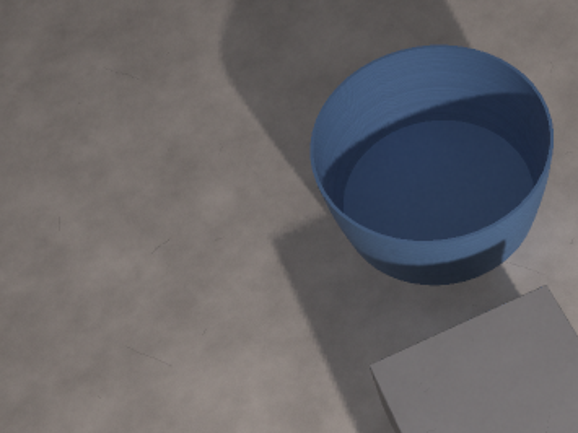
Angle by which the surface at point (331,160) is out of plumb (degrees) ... 8
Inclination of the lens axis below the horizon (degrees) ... 56
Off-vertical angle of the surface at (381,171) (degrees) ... 90
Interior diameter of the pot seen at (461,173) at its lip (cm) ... 20
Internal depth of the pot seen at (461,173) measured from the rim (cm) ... 9
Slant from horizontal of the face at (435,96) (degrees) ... 81
